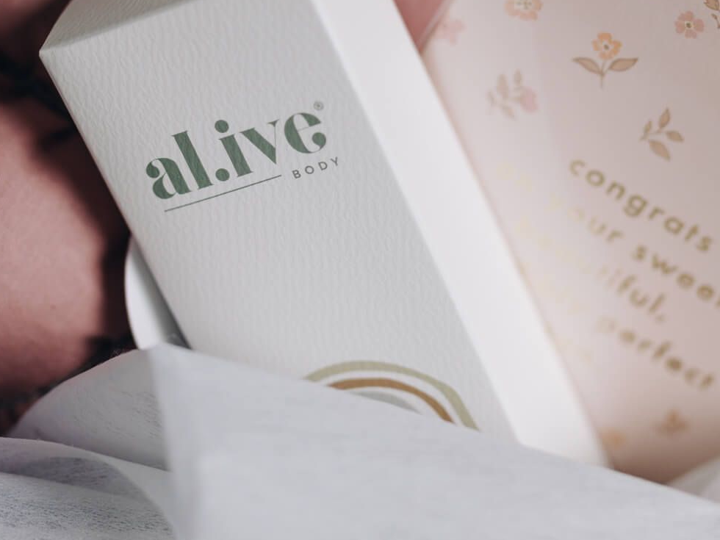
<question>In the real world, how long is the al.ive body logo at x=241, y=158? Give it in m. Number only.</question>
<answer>0.035</answer>
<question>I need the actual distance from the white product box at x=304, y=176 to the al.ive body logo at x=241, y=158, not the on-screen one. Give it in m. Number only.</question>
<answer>0.013</answer>
